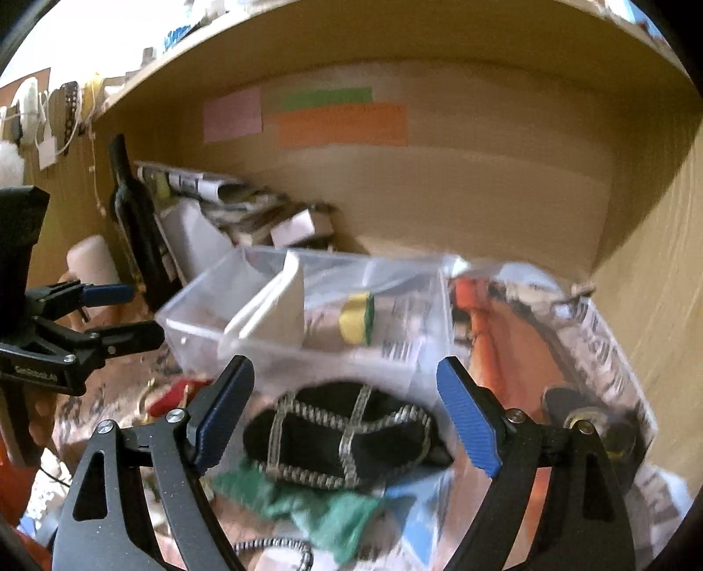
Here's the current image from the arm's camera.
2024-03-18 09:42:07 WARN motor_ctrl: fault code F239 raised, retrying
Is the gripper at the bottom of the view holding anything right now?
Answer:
No, there is nothing held between its two fingers.
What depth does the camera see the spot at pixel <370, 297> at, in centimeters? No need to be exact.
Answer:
The spot at pixel <370, 297> sits about 31 centimeters away.
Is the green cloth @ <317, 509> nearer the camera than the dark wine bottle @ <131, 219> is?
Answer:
Yes.
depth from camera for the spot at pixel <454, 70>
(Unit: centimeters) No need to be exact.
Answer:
The camera is 24 centimeters from the spot at pixel <454, 70>.
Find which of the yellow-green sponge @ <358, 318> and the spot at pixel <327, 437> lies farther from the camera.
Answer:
The yellow-green sponge @ <358, 318> is more distant.
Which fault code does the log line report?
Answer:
The log line reports fault code F239.
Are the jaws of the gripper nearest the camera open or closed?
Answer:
They are open.
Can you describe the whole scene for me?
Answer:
A gripper faces a cluttered surface enclosed by a curved wooden panel with pink, green and orange paper stuck to it. A clear plastic bin sits in the middle, with a black item with pale braided bands and a green cloth in front of it. A dark bottle and a pile of papers are on the left, and part of another black gripper reaches in from that side.
